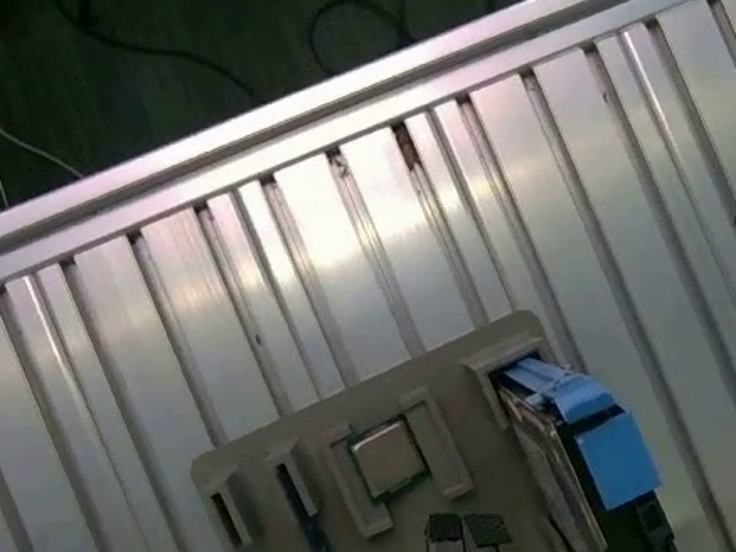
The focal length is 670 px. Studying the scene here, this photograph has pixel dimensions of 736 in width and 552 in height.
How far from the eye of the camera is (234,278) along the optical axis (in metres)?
0.383

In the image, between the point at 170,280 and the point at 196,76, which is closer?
the point at 170,280

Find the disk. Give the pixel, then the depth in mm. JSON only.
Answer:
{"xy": [600, 441], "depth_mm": 210}

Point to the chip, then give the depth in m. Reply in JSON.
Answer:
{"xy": [389, 460], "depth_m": 0.353}

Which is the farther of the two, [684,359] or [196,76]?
[196,76]

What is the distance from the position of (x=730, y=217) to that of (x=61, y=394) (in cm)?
39.4

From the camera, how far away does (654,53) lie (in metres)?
0.378

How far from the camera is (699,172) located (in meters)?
0.374

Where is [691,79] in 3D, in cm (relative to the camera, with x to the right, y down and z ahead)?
(18.8, -11.5, 37.6)

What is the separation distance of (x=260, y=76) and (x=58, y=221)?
918 millimetres

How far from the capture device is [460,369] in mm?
362

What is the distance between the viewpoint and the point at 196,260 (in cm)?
38.2

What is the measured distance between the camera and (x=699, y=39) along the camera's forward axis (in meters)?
0.377

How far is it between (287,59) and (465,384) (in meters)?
1.010

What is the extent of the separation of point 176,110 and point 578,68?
100.4cm

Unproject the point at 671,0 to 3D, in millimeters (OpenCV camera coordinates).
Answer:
(176, -160, 377)

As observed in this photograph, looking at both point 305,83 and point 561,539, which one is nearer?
point 561,539

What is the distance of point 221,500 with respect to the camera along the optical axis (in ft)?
1.147

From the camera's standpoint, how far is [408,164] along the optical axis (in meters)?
0.386
